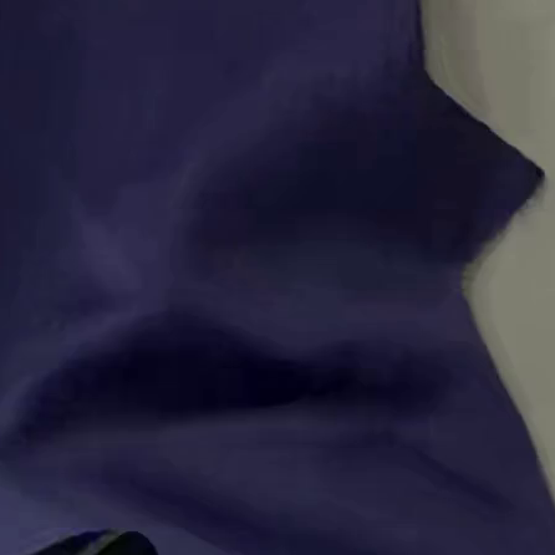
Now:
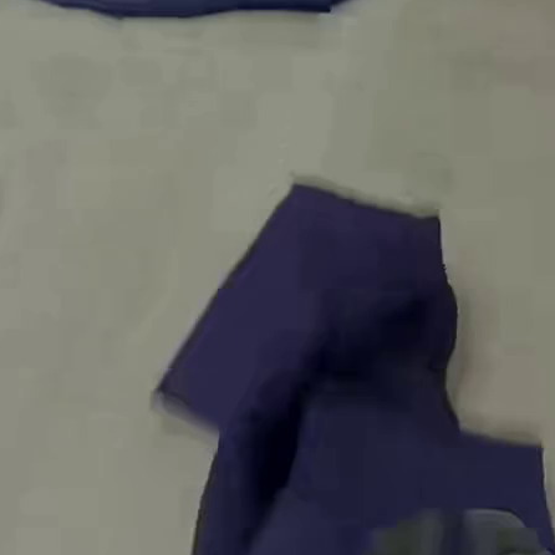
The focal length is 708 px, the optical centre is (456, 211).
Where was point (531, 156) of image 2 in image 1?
out of view
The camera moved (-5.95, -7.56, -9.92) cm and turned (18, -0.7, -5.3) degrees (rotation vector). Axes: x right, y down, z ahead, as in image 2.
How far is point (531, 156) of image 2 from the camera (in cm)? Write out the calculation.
Match in image 1: out of view, so can't triangulate
Depth ≈ 44.5 cm
